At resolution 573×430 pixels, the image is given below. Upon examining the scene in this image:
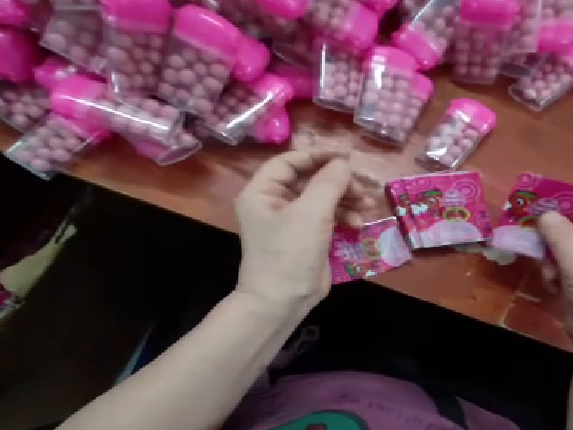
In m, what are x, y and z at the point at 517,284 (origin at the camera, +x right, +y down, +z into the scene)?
(0.188, 0.069, 0.354)

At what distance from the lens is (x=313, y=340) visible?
0.450 meters

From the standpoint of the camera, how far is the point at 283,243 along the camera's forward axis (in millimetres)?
274

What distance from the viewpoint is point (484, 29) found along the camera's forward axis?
0.400m

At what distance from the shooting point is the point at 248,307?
268 mm

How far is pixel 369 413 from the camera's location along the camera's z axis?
0.872 feet

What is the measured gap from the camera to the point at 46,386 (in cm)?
58.2

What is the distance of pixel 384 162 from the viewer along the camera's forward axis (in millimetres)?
407

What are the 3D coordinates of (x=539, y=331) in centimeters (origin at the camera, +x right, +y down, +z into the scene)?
(20.1, 11.6, 32.8)

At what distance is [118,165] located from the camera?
1.370 ft

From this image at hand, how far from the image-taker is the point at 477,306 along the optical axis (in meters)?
0.340
